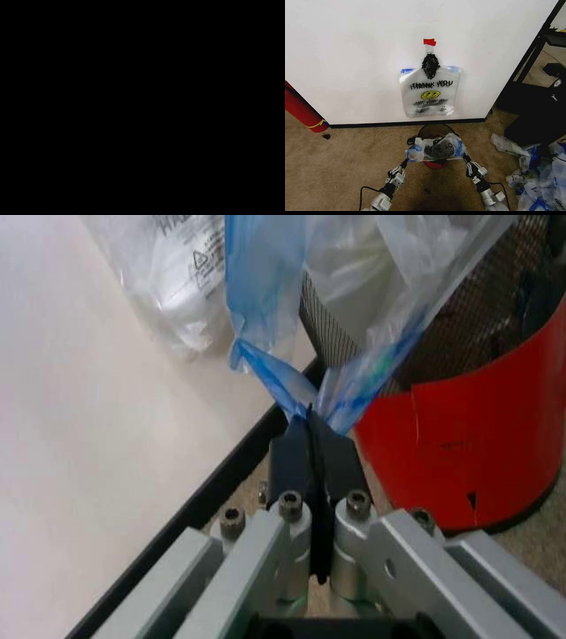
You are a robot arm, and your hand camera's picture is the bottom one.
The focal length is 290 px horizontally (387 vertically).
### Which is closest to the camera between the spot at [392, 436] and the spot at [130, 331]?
The spot at [392, 436]

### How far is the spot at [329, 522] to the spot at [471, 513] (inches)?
Approx. 9.9 in

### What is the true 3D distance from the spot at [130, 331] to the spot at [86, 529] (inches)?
Approx. 9.3 in

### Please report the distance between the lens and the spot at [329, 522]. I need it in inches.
Approx. 3.6 in

